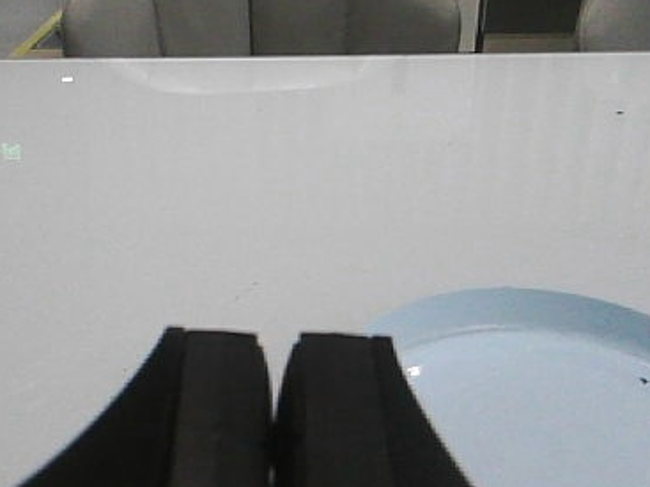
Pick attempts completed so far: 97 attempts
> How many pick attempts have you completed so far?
97 attempts
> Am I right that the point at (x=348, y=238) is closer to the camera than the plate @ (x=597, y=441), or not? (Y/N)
N
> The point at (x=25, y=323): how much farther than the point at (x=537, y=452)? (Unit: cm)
roughly 8 centimetres
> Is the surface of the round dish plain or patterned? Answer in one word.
Plain
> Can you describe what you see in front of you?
My two dark gripper fingers reach over a mostly empty white tabletop. A round, pale blue plate is partly in view at the lower right. Beyond the far edge of the table are what look like grey padded seats or cushions.
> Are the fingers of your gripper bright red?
No, my gripper's fingers are black.
